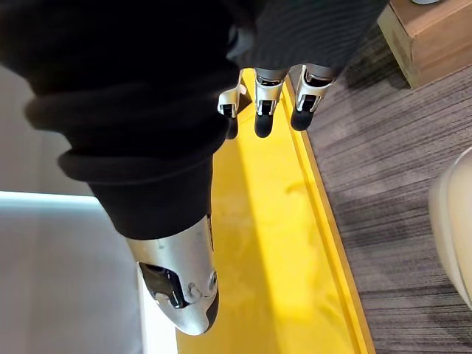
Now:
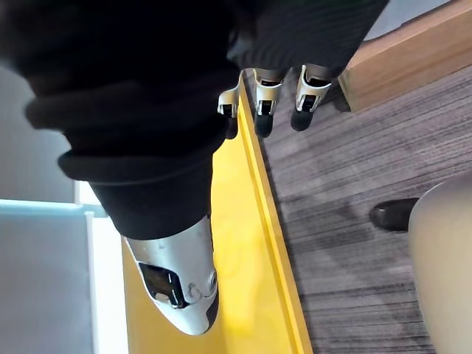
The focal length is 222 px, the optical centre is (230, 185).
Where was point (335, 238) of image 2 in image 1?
[394, 231]
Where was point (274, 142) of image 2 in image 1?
[319, 129]
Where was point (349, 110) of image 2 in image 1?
[408, 87]
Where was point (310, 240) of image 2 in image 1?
[363, 233]
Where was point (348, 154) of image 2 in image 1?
[409, 136]
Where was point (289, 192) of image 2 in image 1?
[338, 182]
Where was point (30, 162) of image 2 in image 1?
hidden
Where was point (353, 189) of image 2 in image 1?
[417, 175]
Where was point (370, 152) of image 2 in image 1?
[436, 132]
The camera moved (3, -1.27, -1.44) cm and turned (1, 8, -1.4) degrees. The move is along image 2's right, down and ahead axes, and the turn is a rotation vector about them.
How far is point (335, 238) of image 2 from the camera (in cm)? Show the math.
Same point in image 1: (394, 231)
Lens distortion: small
Corrected for the turn = (394, 231) rotated by (-1, -8, 1.4) degrees = (350, 234)
Parallax in x = 350 - 335 = 15 px
Pixels from centre = 350 - 230 = 120 px
Depth = (focal length · move right - pixels from centre · move ahead) / parallax = (222 · 3 - 120 · (-1.44)) / 15 = (666 - (-172.8)) / 15 = 838.8 / 15 = 55.9 cm
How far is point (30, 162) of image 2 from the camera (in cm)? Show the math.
Same point in image 1: hidden, so can't triangulate
Depth by eye ≈ 77.2 cm
